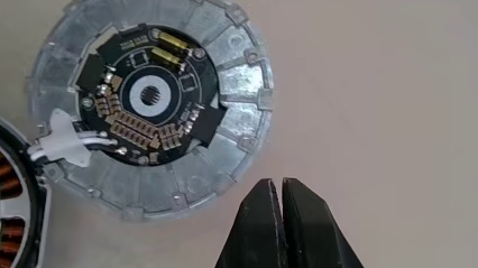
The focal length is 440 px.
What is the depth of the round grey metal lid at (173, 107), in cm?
15.5
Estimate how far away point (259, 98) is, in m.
0.146
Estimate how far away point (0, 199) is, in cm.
15.4
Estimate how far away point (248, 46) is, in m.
0.147
